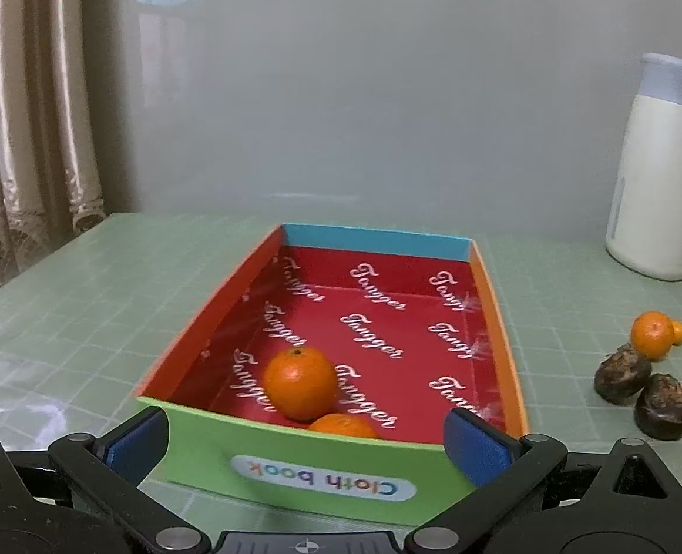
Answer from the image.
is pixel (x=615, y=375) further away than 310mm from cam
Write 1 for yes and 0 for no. 0
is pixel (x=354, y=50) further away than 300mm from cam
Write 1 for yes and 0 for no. 1
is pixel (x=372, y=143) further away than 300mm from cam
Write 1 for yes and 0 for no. 1
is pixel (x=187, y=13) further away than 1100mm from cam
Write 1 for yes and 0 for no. 0
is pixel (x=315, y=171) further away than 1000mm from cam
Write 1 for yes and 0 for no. 0
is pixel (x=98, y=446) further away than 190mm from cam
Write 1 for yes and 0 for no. 0
